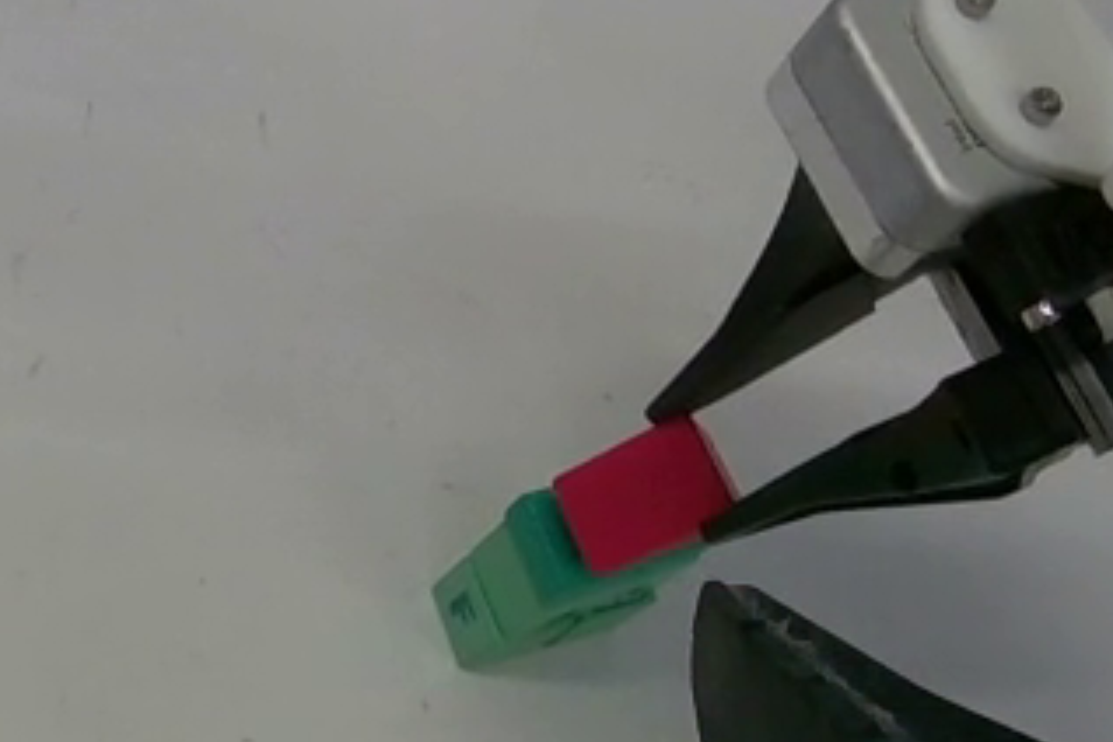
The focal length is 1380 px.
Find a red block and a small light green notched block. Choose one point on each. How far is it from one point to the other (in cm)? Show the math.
Red block: pixel (635, 505), depth ≈ 36.9 cm
Small light green notched block: pixel (519, 596), depth ≈ 39.9 cm
Gap in the image plane ≈ 3.9 cm
Depth gap = 39.9 - 36.9 = 3.0 cm
Distance = sqrt(gap in the image plane^2 + depth gap^2) = sqrt(3.9^2 + 3.0^2) = 4.9 cm
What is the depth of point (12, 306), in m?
0.444
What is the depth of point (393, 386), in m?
0.478
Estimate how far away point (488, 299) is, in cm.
50.7
